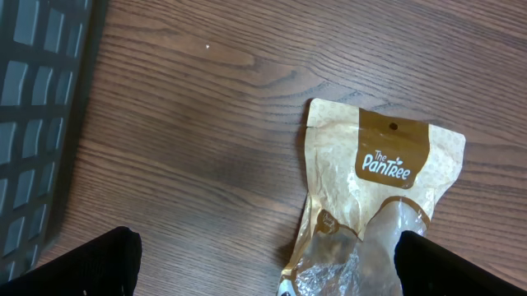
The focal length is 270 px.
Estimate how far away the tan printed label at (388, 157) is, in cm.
24.2
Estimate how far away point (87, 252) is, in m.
0.072
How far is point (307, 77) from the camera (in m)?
0.246
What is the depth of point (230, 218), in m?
0.267
